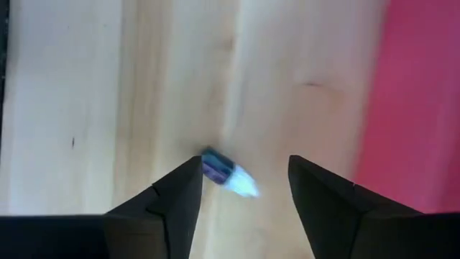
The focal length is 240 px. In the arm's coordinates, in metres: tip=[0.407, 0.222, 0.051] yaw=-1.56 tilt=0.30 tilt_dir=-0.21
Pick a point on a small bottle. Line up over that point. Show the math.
Small bottle: at (228, 173)
Where the gripper would land: (238, 148)
Error right in the picture ≈ -0.007 m
Error up in the picture ≈ -0.015 m
Picture right, in the arm's axes = (cos(yaw), sin(yaw)) = (cos(-1.56), sin(-1.56)) = (0.011, -1.000)
Picture up, in the arm's axes = (-sin(yaw), cos(yaw)) = (1.000, 0.011)
Move = error right × picture right + error up × picture up = -0.007 × (0.011, -1.000) + (-0.015) × (1.000, 0.011) = (-0.015, 0.007) m
Target = tip + move = (0.407, 0.222) + (-0.015, 0.007) = (0.392, 0.229) m
Length of the move = √((-0.015)² + 0.007²) = 0.017 m
Already lined up (within 0.02 m)? 0.017 < 0.02, so yes
